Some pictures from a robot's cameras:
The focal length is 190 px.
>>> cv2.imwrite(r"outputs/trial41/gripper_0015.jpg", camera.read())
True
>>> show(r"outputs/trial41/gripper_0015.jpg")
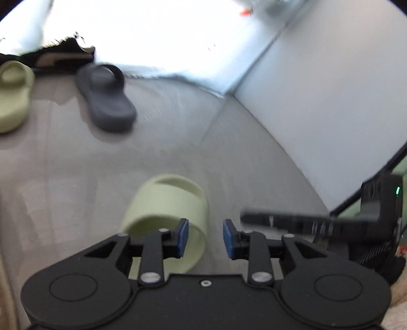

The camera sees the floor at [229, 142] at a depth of 52.6 centimetres.
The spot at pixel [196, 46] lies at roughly 54.8 centimetres from the camera.
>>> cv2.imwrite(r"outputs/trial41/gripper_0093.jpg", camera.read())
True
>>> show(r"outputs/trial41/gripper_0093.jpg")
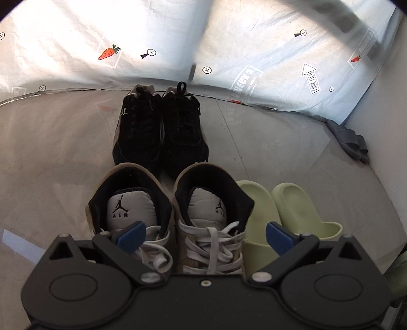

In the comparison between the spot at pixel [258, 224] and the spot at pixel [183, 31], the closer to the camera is the spot at pixel [258, 224].
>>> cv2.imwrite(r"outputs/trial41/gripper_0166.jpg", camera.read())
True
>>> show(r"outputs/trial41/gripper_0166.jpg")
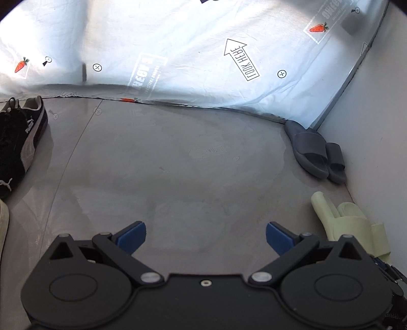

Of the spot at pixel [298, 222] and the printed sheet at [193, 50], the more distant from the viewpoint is the printed sheet at [193, 50].
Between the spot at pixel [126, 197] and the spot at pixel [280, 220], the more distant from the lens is the spot at pixel [280, 220].
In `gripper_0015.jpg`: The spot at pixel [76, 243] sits 17.3 centimetres from the camera.
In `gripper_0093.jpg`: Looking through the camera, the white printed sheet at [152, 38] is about 43.1 centimetres away.
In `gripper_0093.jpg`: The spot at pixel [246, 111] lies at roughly 59.2 centimetres from the camera.
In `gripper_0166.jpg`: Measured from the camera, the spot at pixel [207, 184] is 36.2 centimetres away.
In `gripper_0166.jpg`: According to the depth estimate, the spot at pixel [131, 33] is 35.6 centimetres from the camera.
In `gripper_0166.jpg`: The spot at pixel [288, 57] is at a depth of 42.6 centimetres.
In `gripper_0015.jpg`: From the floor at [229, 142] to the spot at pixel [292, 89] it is 42.9 centimetres.
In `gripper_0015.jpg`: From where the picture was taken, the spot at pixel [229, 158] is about 46.6 centimetres away.
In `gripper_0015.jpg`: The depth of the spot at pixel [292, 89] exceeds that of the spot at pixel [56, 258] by 53.6 centimetres.
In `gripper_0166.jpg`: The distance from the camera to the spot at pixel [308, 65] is 45.5 centimetres.
